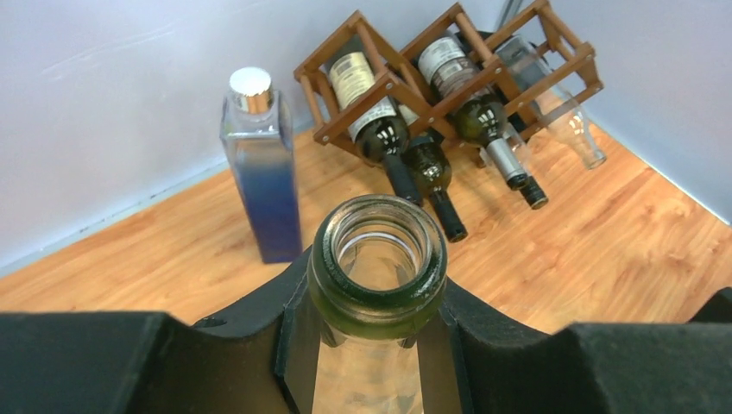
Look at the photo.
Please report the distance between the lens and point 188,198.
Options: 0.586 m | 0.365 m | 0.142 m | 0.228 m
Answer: 0.586 m
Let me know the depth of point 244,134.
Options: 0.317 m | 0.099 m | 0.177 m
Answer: 0.317 m
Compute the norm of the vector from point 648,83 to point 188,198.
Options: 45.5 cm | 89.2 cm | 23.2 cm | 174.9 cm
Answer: 89.2 cm
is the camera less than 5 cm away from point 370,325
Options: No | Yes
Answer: No
